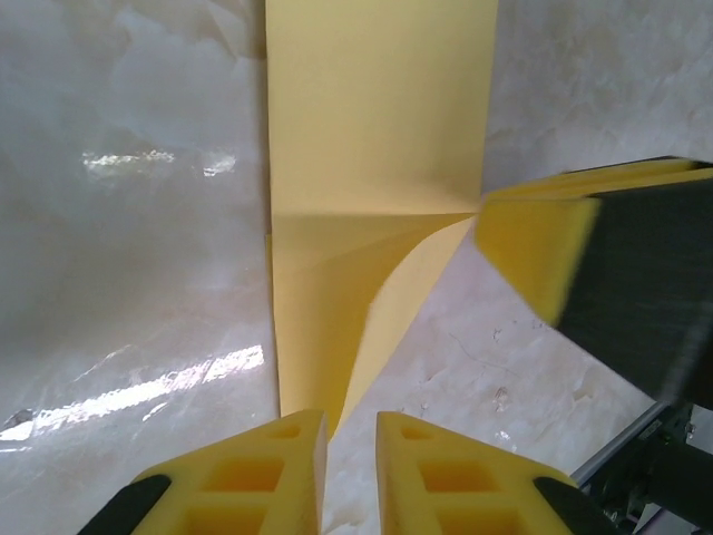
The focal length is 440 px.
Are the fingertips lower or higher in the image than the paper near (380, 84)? lower
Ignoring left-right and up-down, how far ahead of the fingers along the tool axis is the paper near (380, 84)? 95 millimetres
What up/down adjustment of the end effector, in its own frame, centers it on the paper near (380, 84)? up: 64 millimetres
